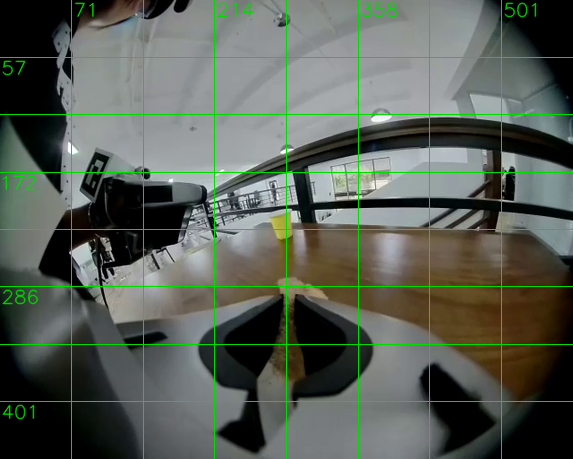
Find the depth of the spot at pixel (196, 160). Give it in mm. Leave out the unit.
3419

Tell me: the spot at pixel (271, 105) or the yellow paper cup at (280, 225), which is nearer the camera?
yellow paper cup at (280, 225)

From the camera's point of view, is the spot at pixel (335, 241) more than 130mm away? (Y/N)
Y.

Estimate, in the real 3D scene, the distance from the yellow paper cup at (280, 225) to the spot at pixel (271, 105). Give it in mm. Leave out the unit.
4303

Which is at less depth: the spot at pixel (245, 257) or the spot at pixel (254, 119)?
spot at pixel (245, 257)

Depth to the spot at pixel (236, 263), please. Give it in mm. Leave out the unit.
300

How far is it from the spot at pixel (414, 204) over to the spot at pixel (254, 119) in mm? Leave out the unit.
4616

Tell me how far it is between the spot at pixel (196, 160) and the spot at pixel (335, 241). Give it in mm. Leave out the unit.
4807

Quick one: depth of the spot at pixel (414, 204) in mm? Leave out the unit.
308

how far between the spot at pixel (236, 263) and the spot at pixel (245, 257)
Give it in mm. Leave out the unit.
27

